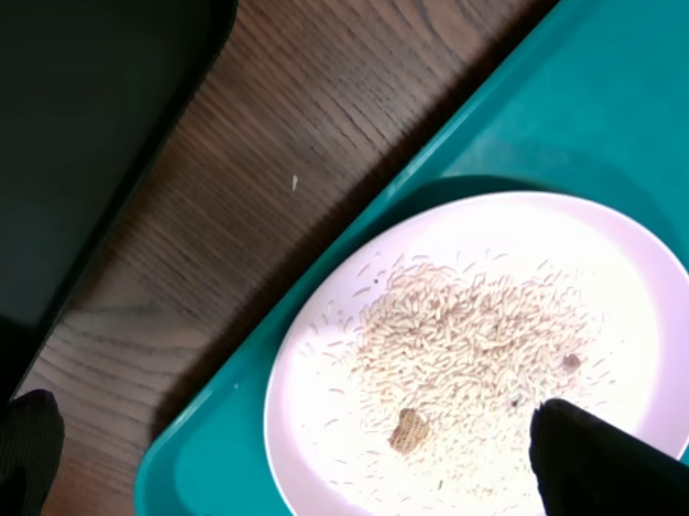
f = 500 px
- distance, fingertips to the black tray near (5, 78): 15.7 cm
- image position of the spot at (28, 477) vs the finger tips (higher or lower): lower
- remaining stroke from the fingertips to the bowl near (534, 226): 10.2 cm
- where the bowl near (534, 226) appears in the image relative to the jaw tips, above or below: above
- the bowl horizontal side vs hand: right
